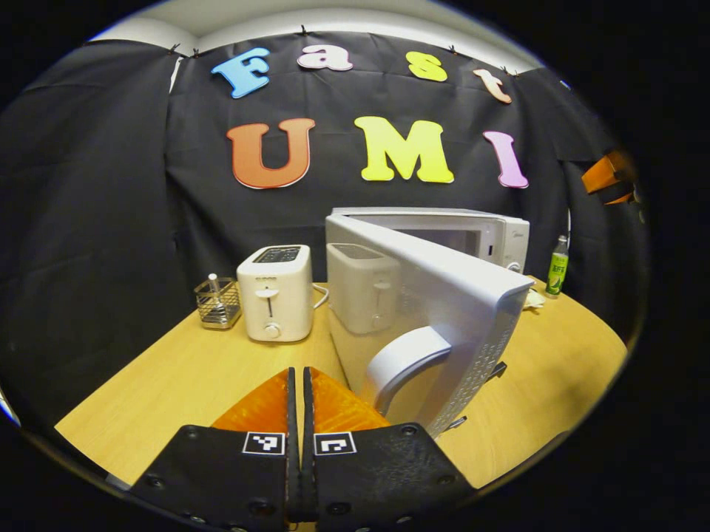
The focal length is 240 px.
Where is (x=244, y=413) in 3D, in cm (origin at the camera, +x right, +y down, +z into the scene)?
(-4.6, 7.7, 7.9)

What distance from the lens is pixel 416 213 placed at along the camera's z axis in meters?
0.376

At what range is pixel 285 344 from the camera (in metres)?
0.388

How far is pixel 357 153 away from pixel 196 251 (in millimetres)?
677

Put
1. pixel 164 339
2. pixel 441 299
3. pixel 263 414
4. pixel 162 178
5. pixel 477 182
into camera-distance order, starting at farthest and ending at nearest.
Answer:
1. pixel 477 182
2. pixel 162 178
3. pixel 164 339
4. pixel 441 299
5. pixel 263 414

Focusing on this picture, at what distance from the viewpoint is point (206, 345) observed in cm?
35.5

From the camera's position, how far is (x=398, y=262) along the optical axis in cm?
16.4

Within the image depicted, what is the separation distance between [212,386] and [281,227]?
58.4 cm

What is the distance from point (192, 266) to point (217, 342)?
46.7cm

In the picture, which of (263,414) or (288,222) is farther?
(288,222)

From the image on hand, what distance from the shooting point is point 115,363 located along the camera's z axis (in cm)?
38.1

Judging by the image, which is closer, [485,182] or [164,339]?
[164,339]

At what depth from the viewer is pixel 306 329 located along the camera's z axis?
0.407 m

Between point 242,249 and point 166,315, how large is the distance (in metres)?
0.389

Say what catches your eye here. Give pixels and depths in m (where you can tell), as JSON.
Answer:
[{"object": "small wire-mesh holder", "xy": [217, 303]}, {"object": "curved white door handle", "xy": [404, 362], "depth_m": 0.109}, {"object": "white two-slot toaster", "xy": [275, 293], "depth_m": 0.353}]

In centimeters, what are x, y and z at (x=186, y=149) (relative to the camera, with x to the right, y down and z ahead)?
(-55.2, -47.3, 56.5)

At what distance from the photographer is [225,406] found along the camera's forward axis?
22.6cm

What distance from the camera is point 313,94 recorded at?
2.090 ft
